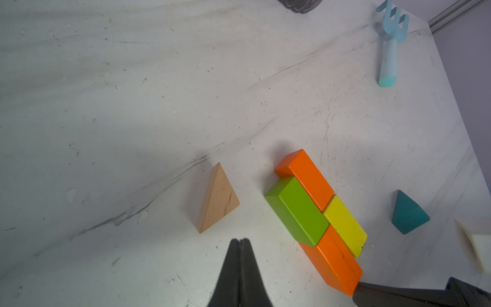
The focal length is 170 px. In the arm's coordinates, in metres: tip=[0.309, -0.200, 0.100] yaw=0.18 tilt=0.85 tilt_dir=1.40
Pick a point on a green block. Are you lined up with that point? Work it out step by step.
Green block: at (289, 199)
Going straight down, the gripper lands at: (211, 233)
Offset right in the picture ~ 0.070 m
Offset up in the picture ~ 0.029 m
Picture right, in the arm's axes = (cos(yaw), sin(yaw)) = (cos(0.18), sin(0.18)) = (0.984, 0.179)
Picture up, in the arm's axes = (-sin(yaw), cos(yaw)) = (-0.179, 0.984)
Move = offset right * picture right + offset up * picture up = 0.070 * (0.984, 0.179) + 0.029 * (-0.179, 0.984) = (0.064, 0.041) m
Target = tip + move = (0.309, -0.200) + (0.064, 0.041) = (0.373, -0.159) m
Length of the move = sqrt(0.064**2 + 0.041**2) = 0.076 m
Lined up (within 0.02 m)? 0.076 >= 0.02, so no
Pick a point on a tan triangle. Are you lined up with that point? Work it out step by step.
Tan triangle: at (220, 201)
Going straight down, the gripper lands at: (211, 233)
Offset right in the picture ~ 0.001 m
Offset up in the picture ~ 0.026 m
Picture right, in the arm's axes = (cos(yaw), sin(yaw)) = (cos(0.18), sin(0.18)) = (0.984, 0.179)
Picture up, in the arm's axes = (-sin(yaw), cos(yaw)) = (-0.179, 0.984)
Move = offset right * picture right + offset up * picture up = 0.001 * (0.984, 0.179) + 0.026 * (-0.179, 0.984) = (-0.004, 0.026) m
Target = tip + move = (0.309, -0.200) + (-0.004, 0.026) = (0.305, -0.174) m
Length of the move = sqrt((-0.004)**2 + 0.026**2) = 0.026 m
Lined up (within 0.02 m)? 0.026 >= 0.02, so no
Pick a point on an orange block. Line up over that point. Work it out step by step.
Orange block: at (333, 260)
Going straight down, the gripper lands at: (211, 233)
Offset right in the picture ~ 0.118 m
Offset up in the picture ~ -0.026 m
Picture right, in the arm's axes = (cos(yaw), sin(yaw)) = (cos(0.18), sin(0.18)) = (0.984, 0.179)
Picture up, in the arm's axes = (-sin(yaw), cos(yaw)) = (-0.179, 0.984)
Move = offset right * picture right + offset up * picture up = 0.118 * (0.984, 0.179) + (-0.026) * (-0.179, 0.984) = (0.121, -0.004) m
Target = tip + move = (0.309, -0.200) + (0.121, -0.004) = (0.430, -0.204) m
Length of the move = sqrt(0.121**2 + (-0.004)**2) = 0.121 m
Lined up to begin with (within 0.02 m)? 0.121 >= 0.02, so no
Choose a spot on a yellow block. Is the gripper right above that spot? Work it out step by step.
Yellow block: at (353, 236)
Going straight down, the gripper lands at: (211, 233)
Offset right in the picture ~ 0.152 m
Offset up in the picture ~ -0.005 m
Picture right, in the arm's axes = (cos(yaw), sin(yaw)) = (cos(0.18), sin(0.18)) = (0.984, 0.179)
Picture up, in the arm's axes = (-sin(yaw), cos(yaw)) = (-0.179, 0.984)
Move = offset right * picture right + offset up * picture up = 0.152 * (0.984, 0.179) + (-0.005) * (-0.179, 0.984) = (0.150, 0.022) m
Target = tip + move = (0.309, -0.200) + (0.150, 0.022) = (0.459, -0.178) m
Length of the move = sqrt(0.150**2 + 0.022**2) = 0.152 m
Lined up (within 0.02 m)? 0.152 >= 0.02, so no
